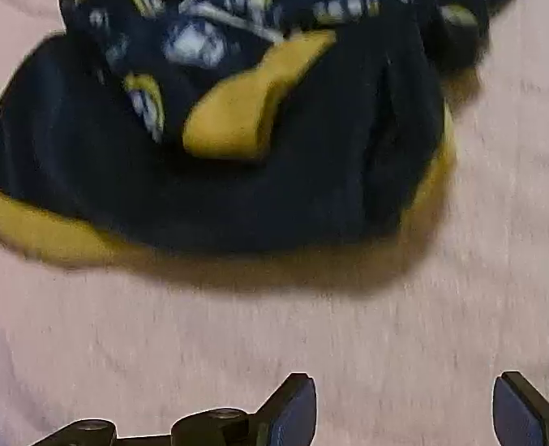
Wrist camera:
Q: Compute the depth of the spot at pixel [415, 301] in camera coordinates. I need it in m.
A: The spot at pixel [415, 301] sits about 0.366 m away.
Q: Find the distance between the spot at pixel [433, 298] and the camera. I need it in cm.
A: Maybe 36.4 cm.
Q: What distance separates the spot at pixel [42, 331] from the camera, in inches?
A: Its depth is about 16.4 in.
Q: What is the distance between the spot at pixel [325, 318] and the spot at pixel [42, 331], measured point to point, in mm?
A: Around 209 mm.
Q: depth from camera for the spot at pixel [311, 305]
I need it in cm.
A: Depth: 38.0 cm.
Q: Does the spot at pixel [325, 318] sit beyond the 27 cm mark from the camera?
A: Yes.
